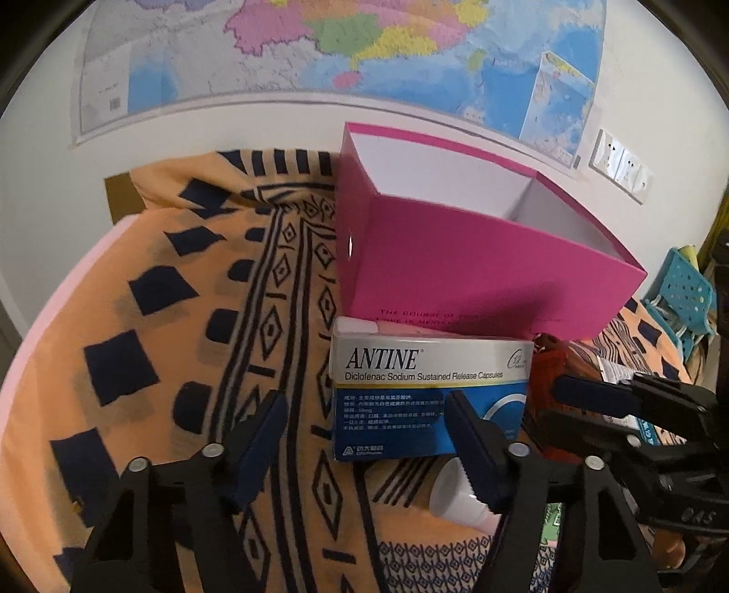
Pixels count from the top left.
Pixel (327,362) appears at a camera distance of 17.5 cm.
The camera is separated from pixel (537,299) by 17.6 cm.
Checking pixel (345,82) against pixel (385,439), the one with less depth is pixel (385,439).
